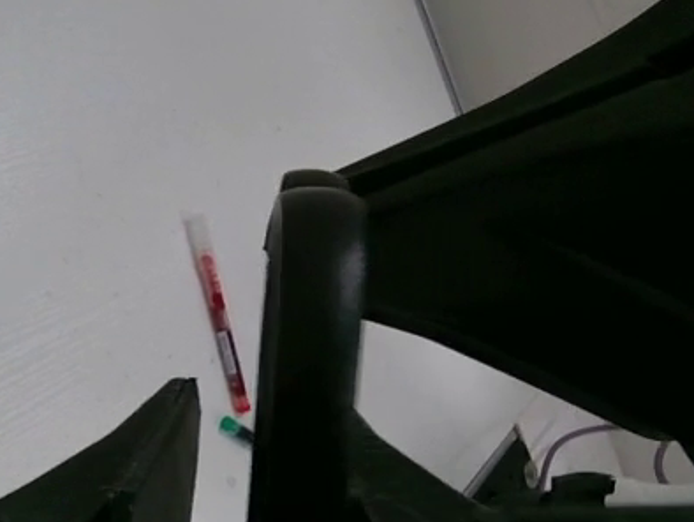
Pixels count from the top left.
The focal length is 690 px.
Please determine how far apart the spot at pixel (x=351, y=286) and the spot at pixel (x=369, y=29) are. In inches, please. No need to be exact. Return JSON.
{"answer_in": 26}

From the camera's point of view, which is nearer: the spot at pixel (x=437, y=482) or the spot at pixel (x=180, y=295)? Return JSON.
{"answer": "spot at pixel (x=437, y=482)"}

what's the gap in depth from the spot at pixel (x=351, y=286) to the spot at pixel (x=369, y=29)
In inches, please. No need to be exact. Return JSON.
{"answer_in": 25}

Range to the spot at pixel (x=166, y=429), in inches? No need to be exact. Return JSON.
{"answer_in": 4}

